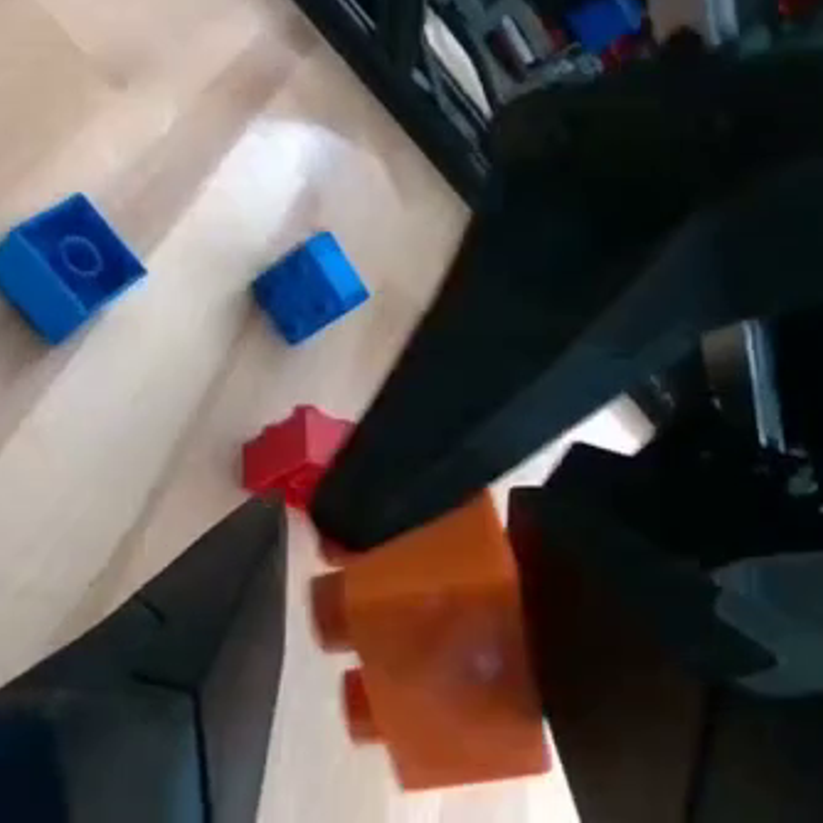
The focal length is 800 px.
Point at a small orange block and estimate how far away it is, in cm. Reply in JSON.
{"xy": [417, 609], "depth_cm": 8.7}
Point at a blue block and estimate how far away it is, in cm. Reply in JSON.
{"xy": [62, 264], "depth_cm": 22.3}
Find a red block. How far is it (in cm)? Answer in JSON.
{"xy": [287, 457], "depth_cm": 26.0}
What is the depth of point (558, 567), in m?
0.083
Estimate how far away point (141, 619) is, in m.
0.069
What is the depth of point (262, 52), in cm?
39.5
